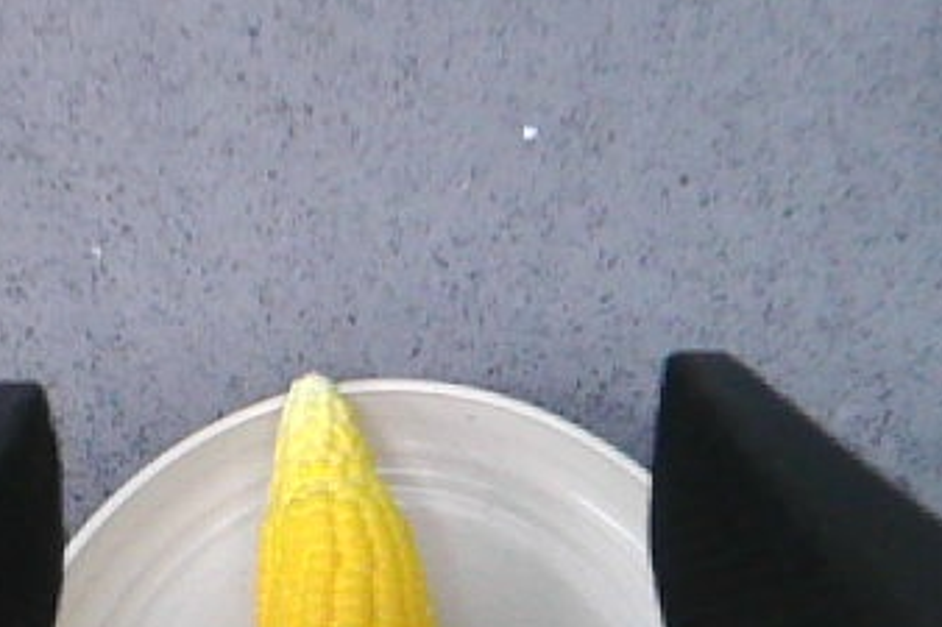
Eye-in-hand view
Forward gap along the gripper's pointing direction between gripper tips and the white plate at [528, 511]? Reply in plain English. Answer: The white plate at [528, 511]: 0.194 metres.
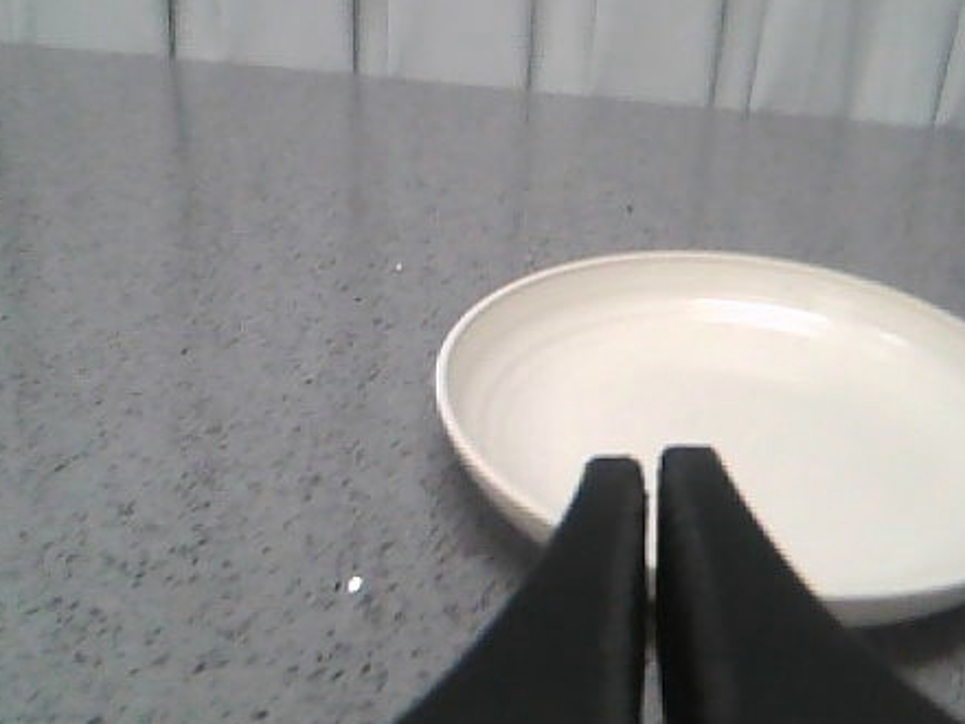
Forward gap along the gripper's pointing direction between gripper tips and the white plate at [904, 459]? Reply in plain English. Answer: The white plate at [904, 459]: 0.194 metres.
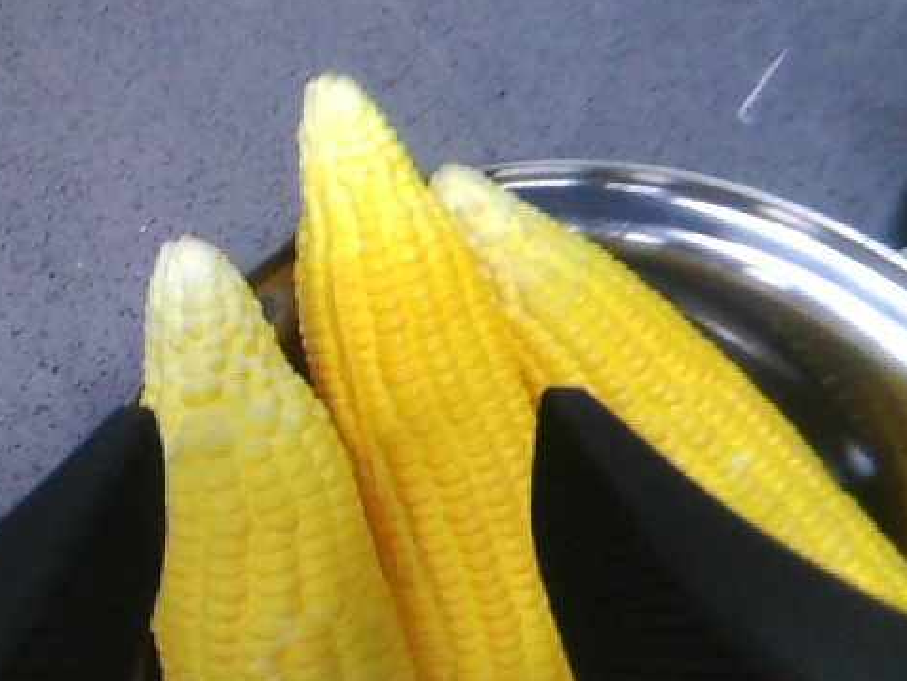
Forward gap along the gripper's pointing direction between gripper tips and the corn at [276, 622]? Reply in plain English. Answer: The corn at [276, 622]: 0.031 metres.
